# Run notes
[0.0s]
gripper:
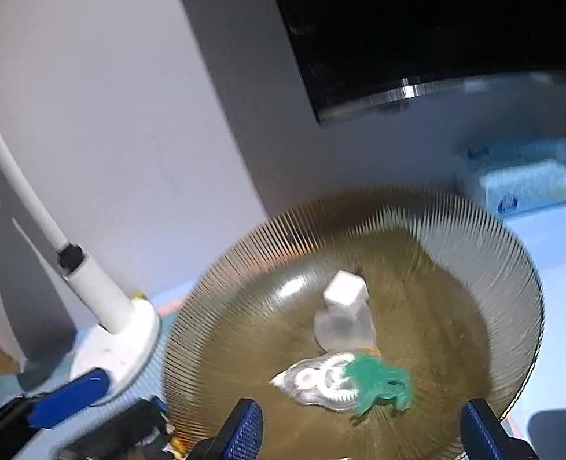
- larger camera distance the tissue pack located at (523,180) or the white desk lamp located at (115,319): the white desk lamp
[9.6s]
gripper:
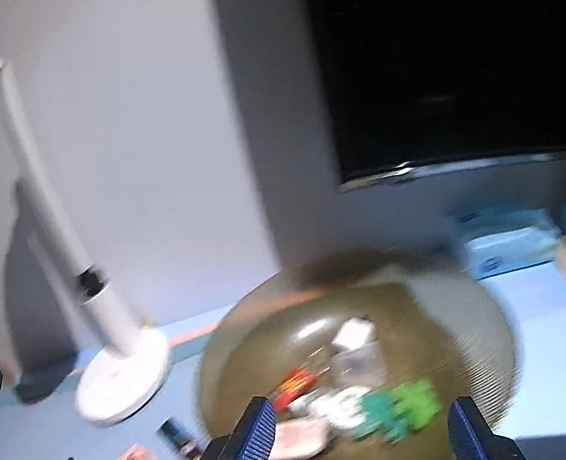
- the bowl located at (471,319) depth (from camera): 0.290 m
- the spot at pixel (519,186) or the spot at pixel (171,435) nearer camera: the spot at pixel (171,435)
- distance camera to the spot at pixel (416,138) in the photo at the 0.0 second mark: 0.394 m
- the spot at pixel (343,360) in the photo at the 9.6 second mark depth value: 0.310 m
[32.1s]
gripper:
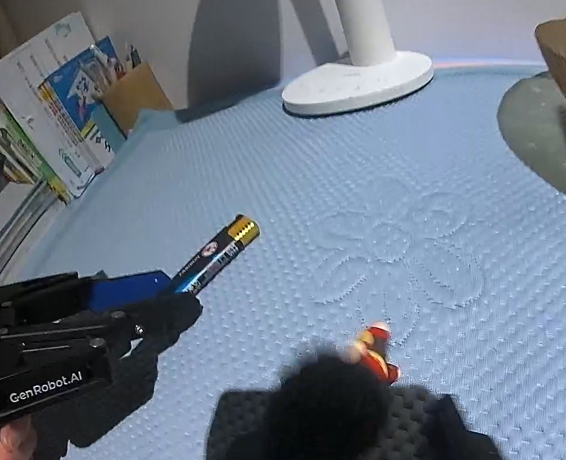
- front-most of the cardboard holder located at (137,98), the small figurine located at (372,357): the small figurine
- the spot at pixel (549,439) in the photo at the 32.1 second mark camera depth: 0.078 m
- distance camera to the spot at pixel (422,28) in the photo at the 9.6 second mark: 0.261 m
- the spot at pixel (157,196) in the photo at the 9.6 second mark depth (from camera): 0.433 m
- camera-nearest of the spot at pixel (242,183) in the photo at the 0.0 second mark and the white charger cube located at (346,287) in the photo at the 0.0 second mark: the white charger cube located at (346,287) in the photo at the 0.0 second mark
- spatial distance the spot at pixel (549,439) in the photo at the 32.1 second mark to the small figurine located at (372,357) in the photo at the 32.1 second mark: 0.074 m
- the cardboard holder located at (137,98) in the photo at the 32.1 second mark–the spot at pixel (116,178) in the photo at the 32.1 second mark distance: 0.161 m
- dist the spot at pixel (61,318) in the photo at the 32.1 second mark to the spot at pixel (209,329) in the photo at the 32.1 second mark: 0.096 m
